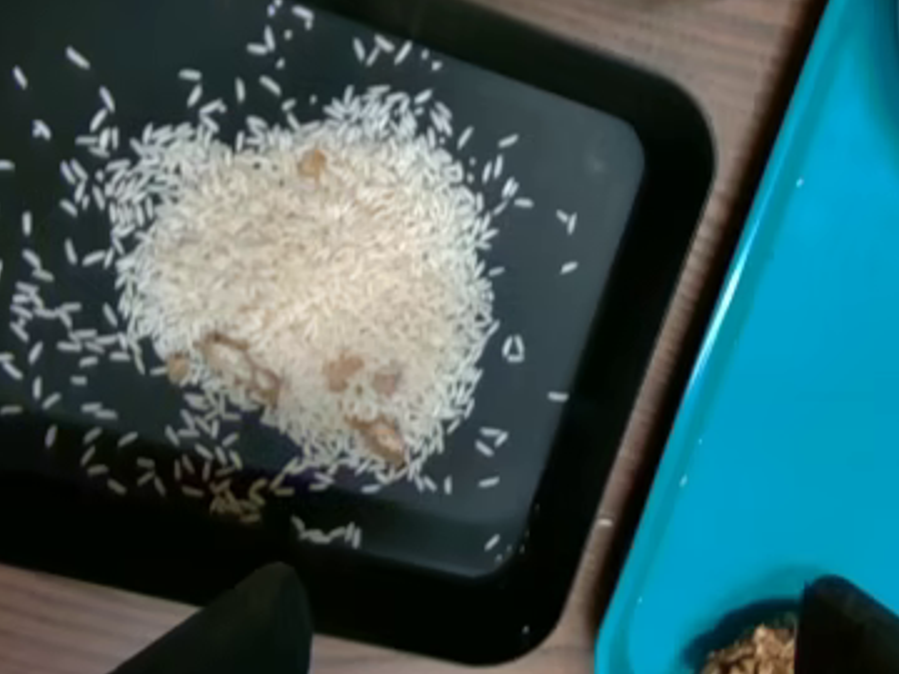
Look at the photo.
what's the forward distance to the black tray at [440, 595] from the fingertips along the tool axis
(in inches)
5.3
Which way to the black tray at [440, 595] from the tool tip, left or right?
left
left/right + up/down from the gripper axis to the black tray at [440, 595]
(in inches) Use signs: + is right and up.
[-1.5, -5.2]
